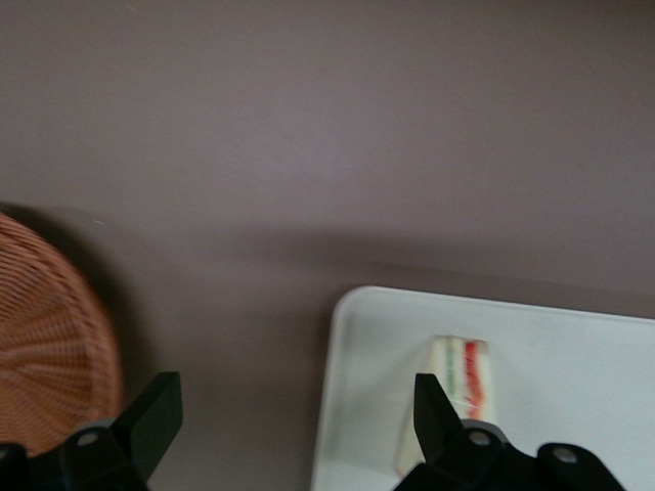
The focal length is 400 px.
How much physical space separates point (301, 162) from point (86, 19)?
211 millimetres

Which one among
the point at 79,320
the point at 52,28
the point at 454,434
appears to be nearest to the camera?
the point at 454,434

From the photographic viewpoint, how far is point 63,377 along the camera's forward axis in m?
0.36

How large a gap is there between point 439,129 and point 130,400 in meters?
0.38

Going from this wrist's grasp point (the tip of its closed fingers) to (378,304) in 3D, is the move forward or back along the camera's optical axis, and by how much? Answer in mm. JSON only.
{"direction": "forward", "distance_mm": 195}

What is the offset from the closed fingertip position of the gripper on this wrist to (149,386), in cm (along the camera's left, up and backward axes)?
(4.8, 0.7, 3.1)

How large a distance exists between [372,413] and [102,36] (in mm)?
406

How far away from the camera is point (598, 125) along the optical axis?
0.33m

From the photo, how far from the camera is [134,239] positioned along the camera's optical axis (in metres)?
0.35

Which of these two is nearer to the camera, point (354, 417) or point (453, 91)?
point (453, 91)

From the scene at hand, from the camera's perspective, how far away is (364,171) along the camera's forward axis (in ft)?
1.12

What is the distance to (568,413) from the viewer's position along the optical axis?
0.37 m

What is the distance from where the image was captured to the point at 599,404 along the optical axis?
14.64 inches

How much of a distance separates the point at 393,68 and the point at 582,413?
1.187ft

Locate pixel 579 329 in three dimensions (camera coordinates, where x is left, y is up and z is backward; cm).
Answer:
(-22.8, -7.2, -36.1)

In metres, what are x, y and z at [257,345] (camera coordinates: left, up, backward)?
(0.068, -0.087, -0.368)

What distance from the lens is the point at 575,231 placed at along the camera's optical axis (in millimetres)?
348

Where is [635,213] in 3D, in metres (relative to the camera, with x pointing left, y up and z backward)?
(-0.267, 0.033, -0.345)

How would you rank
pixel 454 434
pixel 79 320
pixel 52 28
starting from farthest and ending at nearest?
pixel 52 28, pixel 79 320, pixel 454 434

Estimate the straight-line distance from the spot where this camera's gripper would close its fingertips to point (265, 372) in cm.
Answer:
22.3

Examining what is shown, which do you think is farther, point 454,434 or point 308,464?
point 308,464

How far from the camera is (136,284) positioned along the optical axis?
358 mm

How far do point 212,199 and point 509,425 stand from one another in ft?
1.14

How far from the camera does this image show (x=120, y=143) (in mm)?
341

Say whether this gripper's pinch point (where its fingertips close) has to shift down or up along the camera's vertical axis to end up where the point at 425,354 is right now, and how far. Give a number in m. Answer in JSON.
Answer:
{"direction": "down", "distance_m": 0.043}

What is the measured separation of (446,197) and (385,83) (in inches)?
4.34
